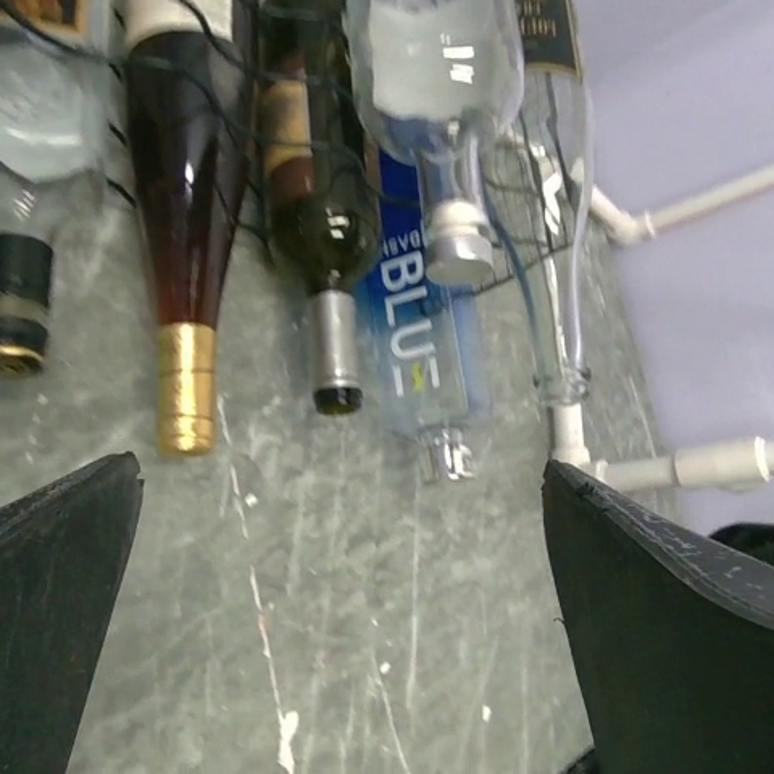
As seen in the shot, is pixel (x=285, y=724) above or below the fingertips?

Below.

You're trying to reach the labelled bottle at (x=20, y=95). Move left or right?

Left.

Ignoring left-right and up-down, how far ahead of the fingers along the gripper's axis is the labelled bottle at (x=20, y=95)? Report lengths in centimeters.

19.3 cm.

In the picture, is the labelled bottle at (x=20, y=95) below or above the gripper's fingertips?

Above.

